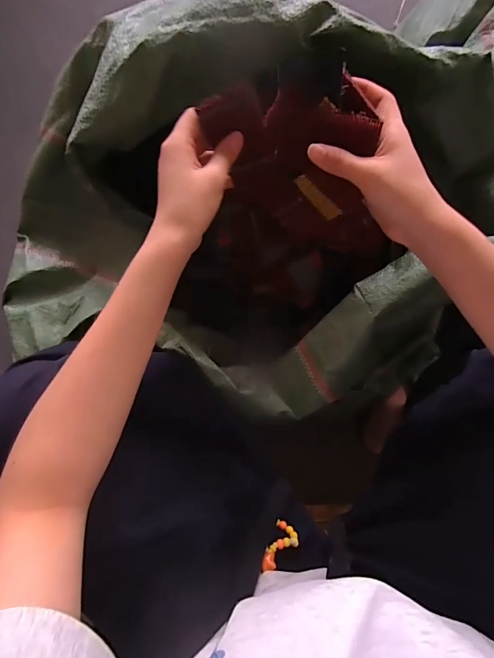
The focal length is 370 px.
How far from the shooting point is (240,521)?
0.404m

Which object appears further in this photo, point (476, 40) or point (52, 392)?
point (476, 40)

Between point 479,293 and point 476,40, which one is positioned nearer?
point 479,293

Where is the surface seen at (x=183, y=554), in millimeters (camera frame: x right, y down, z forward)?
(-58, 210, 350)

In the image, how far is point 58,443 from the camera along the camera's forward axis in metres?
0.267

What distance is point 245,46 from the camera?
36.4 centimetres

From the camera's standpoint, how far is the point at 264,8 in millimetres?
352

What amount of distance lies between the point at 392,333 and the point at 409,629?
1.166ft

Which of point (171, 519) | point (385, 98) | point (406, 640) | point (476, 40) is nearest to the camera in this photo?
point (406, 640)

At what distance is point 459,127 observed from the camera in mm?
474

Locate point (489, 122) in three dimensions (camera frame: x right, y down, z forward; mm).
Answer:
(307, -261, 449)

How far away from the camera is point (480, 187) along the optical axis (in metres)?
0.507

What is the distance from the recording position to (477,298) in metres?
0.281

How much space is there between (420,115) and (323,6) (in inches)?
8.85

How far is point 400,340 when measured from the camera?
1.817 feet

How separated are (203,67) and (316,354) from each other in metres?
0.358

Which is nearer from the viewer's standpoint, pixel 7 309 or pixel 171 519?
pixel 171 519

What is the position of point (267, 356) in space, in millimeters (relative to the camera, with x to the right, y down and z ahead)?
(32, 41, 561)

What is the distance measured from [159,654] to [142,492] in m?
0.121

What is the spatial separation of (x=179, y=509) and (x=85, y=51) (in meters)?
0.561

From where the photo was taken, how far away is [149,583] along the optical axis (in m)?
0.321

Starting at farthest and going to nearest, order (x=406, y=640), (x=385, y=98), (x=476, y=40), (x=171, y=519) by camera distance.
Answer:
(x=476, y=40), (x=171, y=519), (x=385, y=98), (x=406, y=640)

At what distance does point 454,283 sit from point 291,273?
0.270 metres
